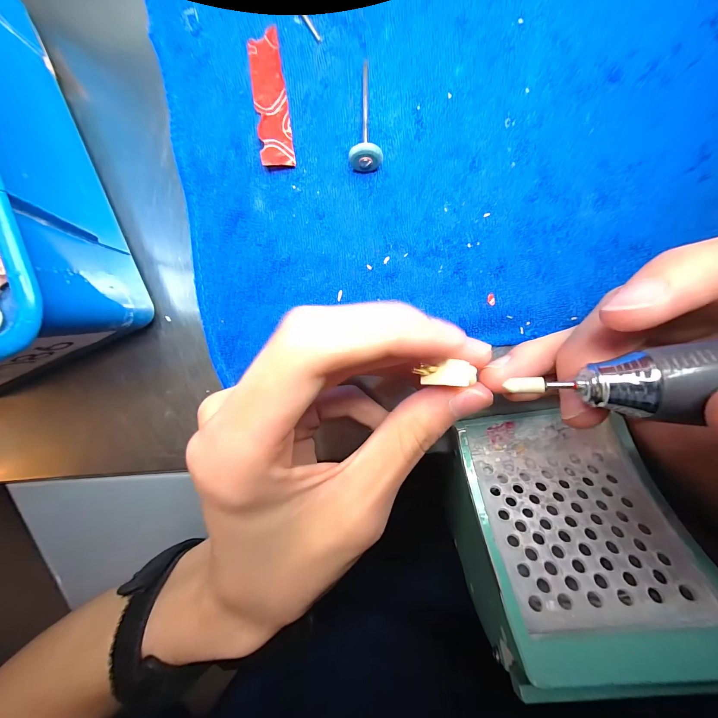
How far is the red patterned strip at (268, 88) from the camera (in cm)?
14.0
